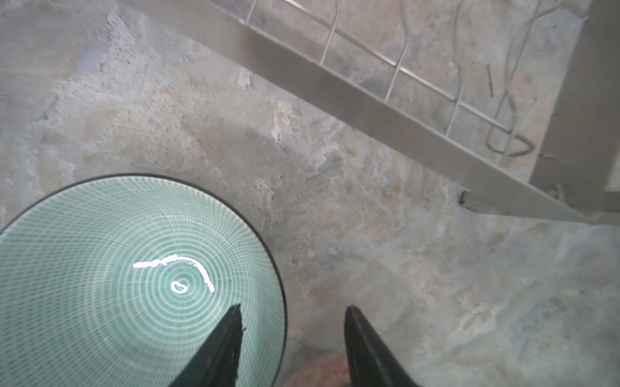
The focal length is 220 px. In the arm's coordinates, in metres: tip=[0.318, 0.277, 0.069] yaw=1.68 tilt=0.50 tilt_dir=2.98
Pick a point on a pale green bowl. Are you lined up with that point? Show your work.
Pale green bowl: pixel (117, 284)
Where the gripper would land: (290, 317)
Error right in the image ~ -0.090 m
Error up in the image ~ 0.005 m
Image right, in the arm's axes = (cos(yaw), sin(yaw)) = (cos(1.68), sin(1.68)) = (-0.109, 0.994)
Image up, in the arm's axes = (-sin(yaw), cos(yaw)) = (-0.994, -0.109)
Move = error right * image right + error up * image up = -0.090 * (-0.109, 0.994) + 0.005 * (-0.994, -0.109) = (0.005, -0.090) m
New position = tip + move = (0.318, 0.277) + (0.005, -0.090) = (0.323, 0.187) m
Length of the move = sqrt(0.005**2 + (-0.090)**2) = 0.090 m
Lined up (within 0.02 m)? 0.090 >= 0.02, so no
